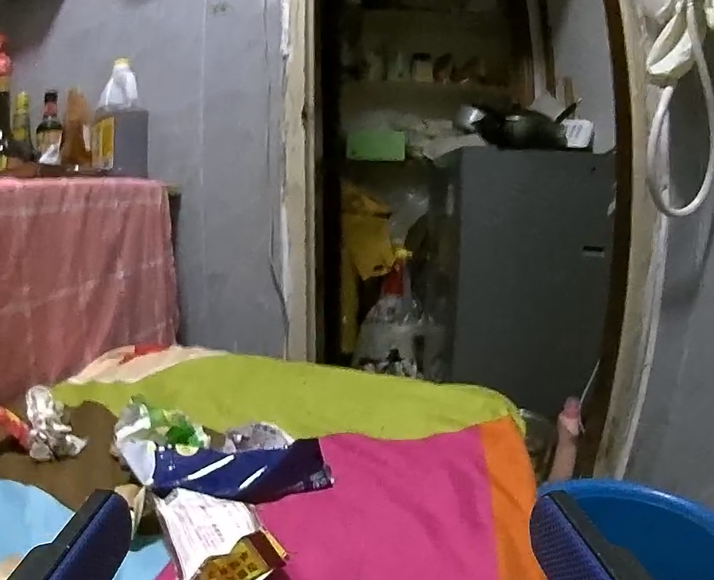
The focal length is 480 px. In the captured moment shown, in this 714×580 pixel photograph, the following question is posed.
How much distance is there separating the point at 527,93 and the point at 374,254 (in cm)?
103.9

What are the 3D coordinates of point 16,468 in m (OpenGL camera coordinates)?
(-0.256, -0.126, -0.272)

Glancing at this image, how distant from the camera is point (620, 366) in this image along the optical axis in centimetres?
92.1

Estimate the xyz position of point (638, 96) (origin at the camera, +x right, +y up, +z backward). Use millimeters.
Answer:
(585, 422, -808)

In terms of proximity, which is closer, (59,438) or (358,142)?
(59,438)

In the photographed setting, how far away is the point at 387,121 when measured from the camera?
206.8 cm

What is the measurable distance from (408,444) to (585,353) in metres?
1.106

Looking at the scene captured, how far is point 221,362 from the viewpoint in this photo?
520 mm

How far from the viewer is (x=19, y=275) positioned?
1.434ft

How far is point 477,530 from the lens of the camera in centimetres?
24.5

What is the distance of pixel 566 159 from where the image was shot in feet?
3.897

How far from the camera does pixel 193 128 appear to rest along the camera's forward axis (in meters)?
0.863

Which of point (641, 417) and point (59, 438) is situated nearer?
point (59, 438)

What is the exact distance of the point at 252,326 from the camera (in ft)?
3.038

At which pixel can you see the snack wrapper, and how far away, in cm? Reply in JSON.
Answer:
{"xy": [221, 554], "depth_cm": 19.2}

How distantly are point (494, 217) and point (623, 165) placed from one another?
1.284 ft

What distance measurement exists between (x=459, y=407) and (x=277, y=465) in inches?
6.55

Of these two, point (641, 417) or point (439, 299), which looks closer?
point (641, 417)
